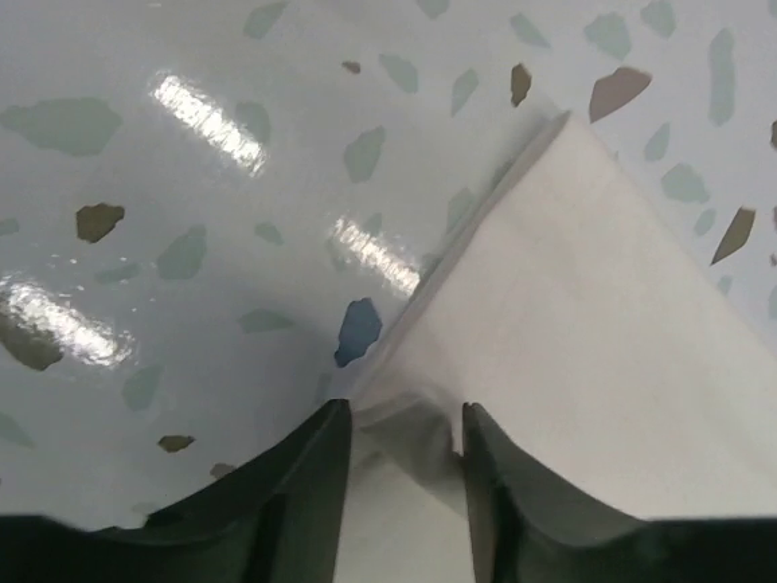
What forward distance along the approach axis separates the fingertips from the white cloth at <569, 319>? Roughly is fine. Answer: Approximately 4 centimeters
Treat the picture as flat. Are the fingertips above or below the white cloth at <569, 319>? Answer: Below
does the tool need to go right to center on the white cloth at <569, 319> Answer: Yes
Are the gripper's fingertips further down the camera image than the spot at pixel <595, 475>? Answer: No
